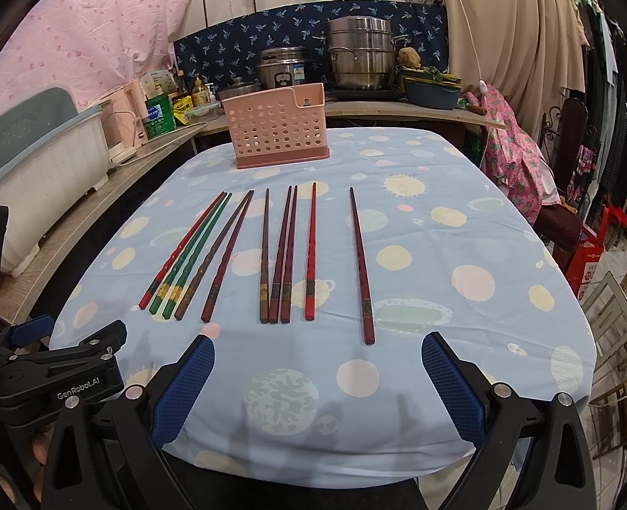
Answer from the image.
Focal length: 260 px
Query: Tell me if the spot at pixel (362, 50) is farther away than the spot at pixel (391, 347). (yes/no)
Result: Yes
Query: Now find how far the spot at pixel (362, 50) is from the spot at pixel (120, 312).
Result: ~1.02 meters
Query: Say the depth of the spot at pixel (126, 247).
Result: ~0.33 meters
